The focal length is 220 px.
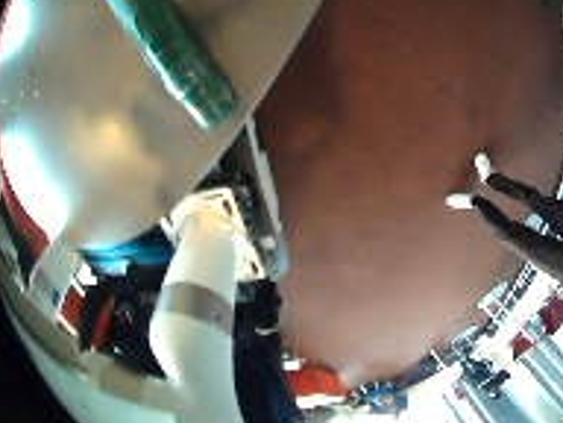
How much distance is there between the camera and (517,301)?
6.615 feet

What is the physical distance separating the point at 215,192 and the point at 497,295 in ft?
12.88

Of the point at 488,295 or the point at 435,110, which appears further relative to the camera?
the point at 488,295

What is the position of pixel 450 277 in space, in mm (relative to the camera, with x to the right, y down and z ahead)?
(1558, 767, 1762)

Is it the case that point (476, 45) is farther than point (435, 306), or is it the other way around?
point (435, 306)

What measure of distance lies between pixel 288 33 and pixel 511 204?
2.30 meters

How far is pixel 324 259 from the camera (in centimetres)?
146.0

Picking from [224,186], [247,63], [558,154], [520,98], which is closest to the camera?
[247,63]

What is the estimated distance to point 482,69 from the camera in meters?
0.68

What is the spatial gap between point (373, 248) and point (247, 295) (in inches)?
40.98

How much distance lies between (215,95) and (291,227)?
1153 mm

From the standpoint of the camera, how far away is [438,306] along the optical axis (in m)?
2.09

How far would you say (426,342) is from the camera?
2759mm

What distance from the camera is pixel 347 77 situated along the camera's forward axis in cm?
81.9

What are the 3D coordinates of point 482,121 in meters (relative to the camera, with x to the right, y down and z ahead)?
(1.184, -0.498, 0.865)

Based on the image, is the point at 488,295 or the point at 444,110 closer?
the point at 444,110

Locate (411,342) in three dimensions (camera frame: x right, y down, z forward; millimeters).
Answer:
(1586, 1961, 2600)

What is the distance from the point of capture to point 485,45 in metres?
0.60

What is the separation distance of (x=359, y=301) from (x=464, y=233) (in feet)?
3.47

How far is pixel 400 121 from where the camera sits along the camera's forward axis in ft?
3.01

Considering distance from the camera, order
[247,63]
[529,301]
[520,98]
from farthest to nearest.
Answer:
[529,301] → [520,98] → [247,63]

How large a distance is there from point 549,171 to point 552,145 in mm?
350

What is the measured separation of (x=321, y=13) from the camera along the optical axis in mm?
667
